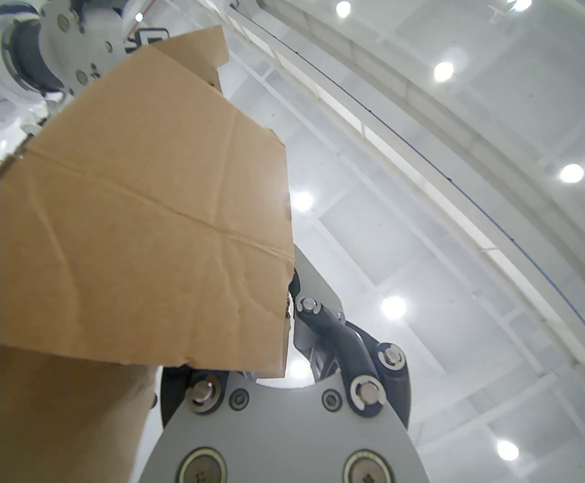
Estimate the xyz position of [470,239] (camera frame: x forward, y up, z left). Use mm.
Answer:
(3939, 141, -3475)

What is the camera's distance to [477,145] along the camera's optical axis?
12.054ft

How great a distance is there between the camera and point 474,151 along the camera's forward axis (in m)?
3.774

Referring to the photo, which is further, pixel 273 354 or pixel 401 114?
pixel 401 114

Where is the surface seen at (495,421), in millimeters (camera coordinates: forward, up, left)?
(3661, -3307, -3991)

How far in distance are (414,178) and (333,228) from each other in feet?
6.420

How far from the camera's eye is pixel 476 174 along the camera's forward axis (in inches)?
151.16

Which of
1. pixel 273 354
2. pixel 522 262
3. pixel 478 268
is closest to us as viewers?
pixel 273 354

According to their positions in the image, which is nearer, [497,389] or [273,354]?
[273,354]

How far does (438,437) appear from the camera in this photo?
155.55 inches

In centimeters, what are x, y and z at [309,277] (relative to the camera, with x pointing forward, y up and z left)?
(10.2, -1.4, -1.2)

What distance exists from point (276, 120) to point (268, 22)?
227.4 cm

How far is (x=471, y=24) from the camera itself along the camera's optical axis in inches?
145.20

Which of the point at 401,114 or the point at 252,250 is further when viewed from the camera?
the point at 401,114

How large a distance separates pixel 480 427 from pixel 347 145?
21.218 feet

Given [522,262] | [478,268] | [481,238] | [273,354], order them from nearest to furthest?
1. [273,354]
2. [522,262]
3. [481,238]
4. [478,268]

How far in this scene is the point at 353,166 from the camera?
512.5cm

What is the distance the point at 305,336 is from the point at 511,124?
18.975ft

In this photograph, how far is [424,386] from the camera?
4229 mm

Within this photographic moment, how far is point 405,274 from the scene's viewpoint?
4.740m

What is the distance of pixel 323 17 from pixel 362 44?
36.84 inches

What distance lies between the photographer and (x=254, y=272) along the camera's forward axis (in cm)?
7.9

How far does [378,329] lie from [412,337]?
692mm
